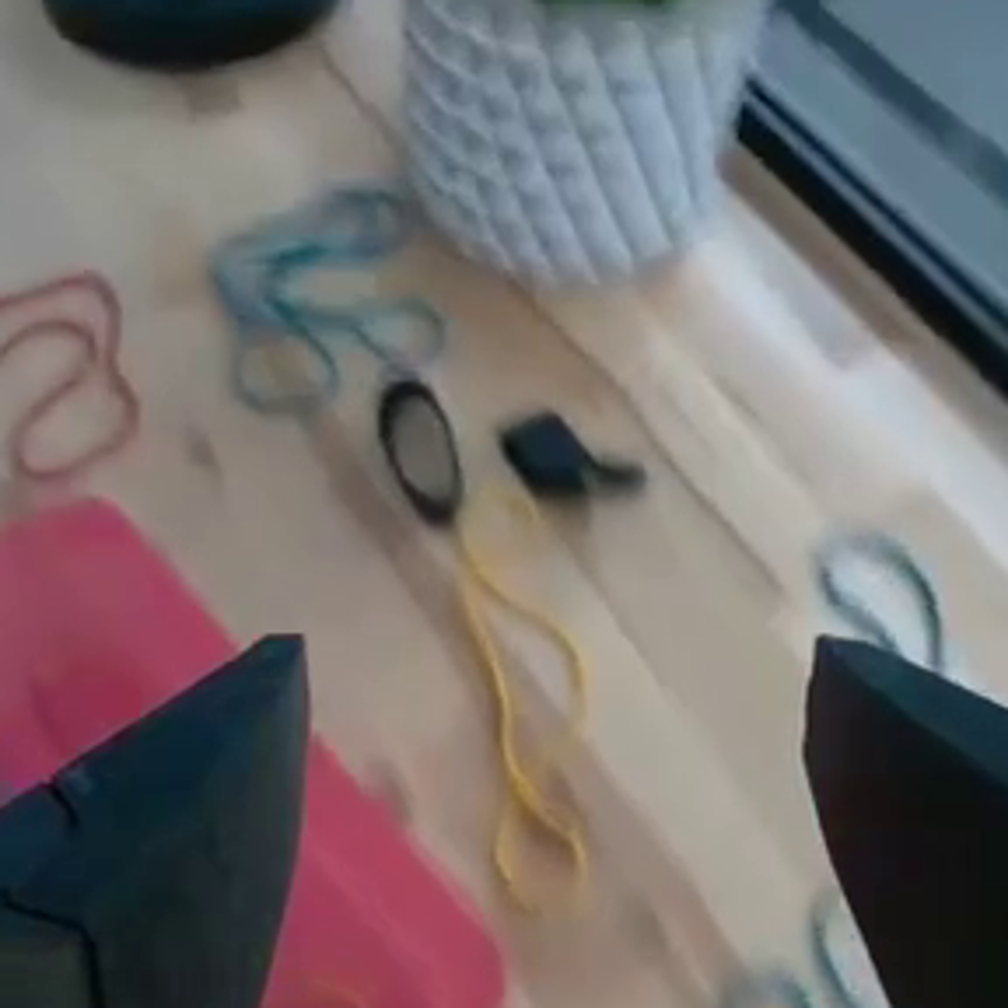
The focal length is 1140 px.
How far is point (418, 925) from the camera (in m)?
0.322
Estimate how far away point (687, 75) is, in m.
0.382
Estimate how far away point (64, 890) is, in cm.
6.1
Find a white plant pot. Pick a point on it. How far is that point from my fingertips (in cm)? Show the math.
Where the fingertips would meet: at (580, 698), depth ≈ 10.9 cm
White plant pot: at (572, 92), depth ≈ 37.9 cm
Forward = object depth - fingertip depth = 37.9 - 10.9 = 27.0 cm
Right of the fingertips ≈ 2.4 cm
Down from the fingertips ≈ -15.5 cm
Distance = √(forward² + right² + down²) = √(27.0² + 2.4² + (-15.5)²) = 31.2 cm
